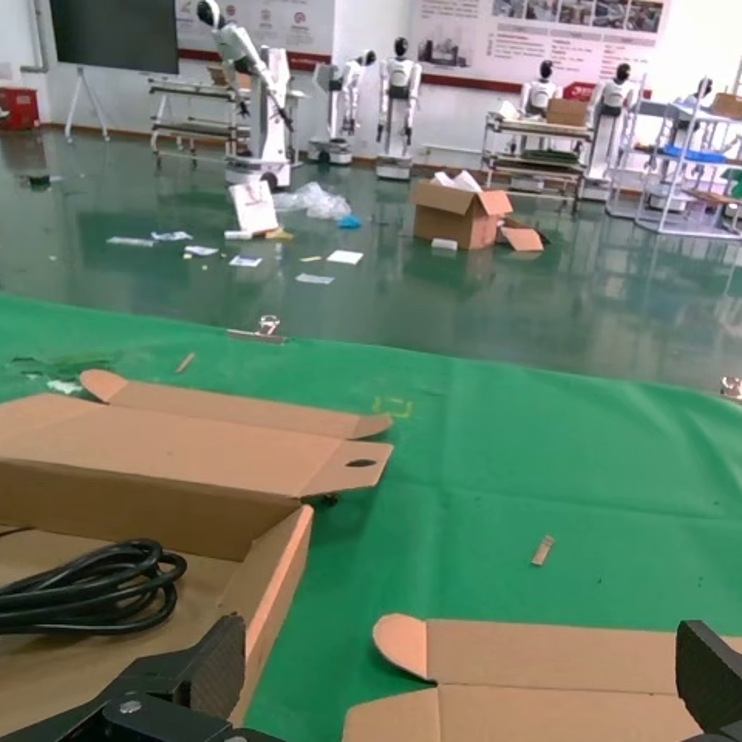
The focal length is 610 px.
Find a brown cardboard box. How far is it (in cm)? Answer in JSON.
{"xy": [455, 215], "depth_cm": 409.5}
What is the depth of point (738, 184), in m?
4.88
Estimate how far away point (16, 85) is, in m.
5.83
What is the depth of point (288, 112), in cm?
561.6
